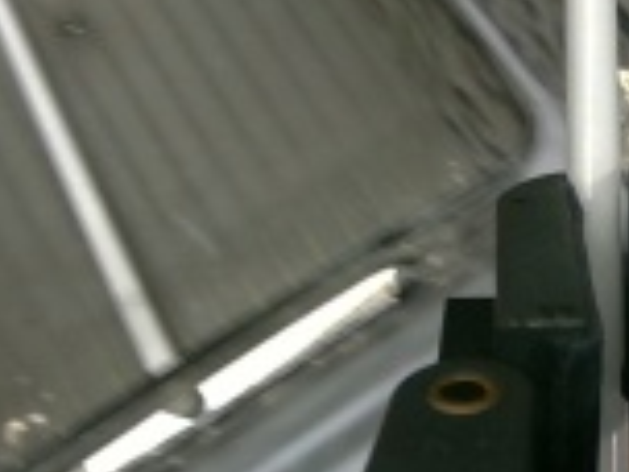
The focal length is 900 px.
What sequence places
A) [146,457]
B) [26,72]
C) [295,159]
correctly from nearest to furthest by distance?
[146,457] → [295,159] → [26,72]

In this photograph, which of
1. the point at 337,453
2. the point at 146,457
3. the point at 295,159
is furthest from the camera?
the point at 295,159

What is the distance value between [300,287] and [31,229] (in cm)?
7.6

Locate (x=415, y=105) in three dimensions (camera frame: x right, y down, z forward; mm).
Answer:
(30, -37, 258)

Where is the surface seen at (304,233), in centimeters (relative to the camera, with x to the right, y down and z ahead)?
(-0.1, -0.1, 25.5)

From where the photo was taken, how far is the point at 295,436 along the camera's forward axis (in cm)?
24.1

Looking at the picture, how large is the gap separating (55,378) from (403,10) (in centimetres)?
13.9

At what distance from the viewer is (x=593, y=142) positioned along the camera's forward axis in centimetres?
9.1

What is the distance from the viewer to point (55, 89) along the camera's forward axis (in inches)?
11.02

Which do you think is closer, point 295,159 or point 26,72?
point 295,159

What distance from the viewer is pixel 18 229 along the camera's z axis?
0.270 m

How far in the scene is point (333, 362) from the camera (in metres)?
0.231

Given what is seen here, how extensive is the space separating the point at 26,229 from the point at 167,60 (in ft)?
0.199

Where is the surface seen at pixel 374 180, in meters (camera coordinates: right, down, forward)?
(0.018, -0.016, 0.255)

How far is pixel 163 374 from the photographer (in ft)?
0.826

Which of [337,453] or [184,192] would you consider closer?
[337,453]

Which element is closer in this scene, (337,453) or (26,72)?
(337,453)

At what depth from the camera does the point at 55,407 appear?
0.835 feet

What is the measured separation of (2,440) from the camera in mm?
255

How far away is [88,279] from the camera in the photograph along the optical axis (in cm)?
26.2

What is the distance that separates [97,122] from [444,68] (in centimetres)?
10.0

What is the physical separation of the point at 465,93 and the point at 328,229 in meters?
0.055
